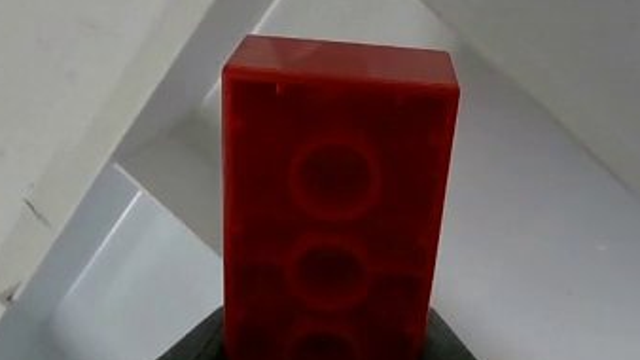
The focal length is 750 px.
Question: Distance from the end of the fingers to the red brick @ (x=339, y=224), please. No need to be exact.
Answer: Around 4 cm

